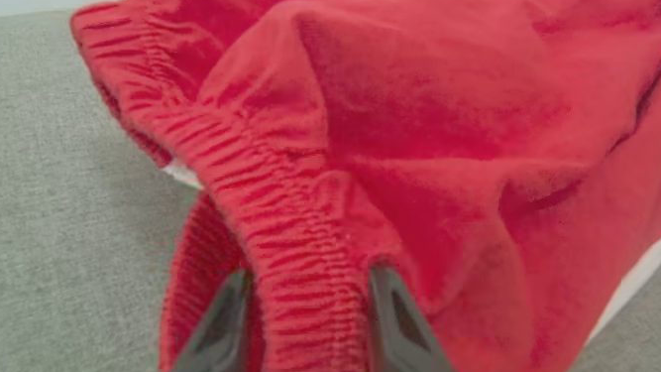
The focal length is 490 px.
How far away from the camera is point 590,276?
14.5 centimetres

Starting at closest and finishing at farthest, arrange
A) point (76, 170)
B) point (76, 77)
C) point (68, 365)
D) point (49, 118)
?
point (68, 365) → point (76, 170) → point (49, 118) → point (76, 77)

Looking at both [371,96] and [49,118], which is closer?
[371,96]

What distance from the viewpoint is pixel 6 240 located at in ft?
0.46

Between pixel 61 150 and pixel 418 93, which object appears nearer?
pixel 418 93

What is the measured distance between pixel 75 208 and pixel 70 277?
0.095ft

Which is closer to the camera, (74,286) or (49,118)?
(74,286)

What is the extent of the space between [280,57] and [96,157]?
0.09m

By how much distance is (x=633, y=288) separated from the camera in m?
0.17

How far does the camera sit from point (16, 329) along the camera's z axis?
0.12 meters

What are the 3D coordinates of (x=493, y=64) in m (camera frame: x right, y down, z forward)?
(0.049, -0.036, 0.155)

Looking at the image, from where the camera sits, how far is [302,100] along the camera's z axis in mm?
126

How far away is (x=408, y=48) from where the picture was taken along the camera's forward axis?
0.14 meters

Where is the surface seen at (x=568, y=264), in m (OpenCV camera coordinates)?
(0.071, 0.023, 0.145)

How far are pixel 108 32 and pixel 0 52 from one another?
0.14 meters

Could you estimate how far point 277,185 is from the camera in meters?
0.11

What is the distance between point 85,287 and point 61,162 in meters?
0.06

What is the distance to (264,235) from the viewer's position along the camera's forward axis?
0.10m

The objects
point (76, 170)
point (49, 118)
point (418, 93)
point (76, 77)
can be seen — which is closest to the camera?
point (418, 93)

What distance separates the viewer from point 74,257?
140 millimetres

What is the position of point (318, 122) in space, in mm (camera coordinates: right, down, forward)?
(-3, -16, 126)

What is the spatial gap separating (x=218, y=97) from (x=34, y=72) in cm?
14.6

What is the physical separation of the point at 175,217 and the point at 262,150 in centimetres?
6.0
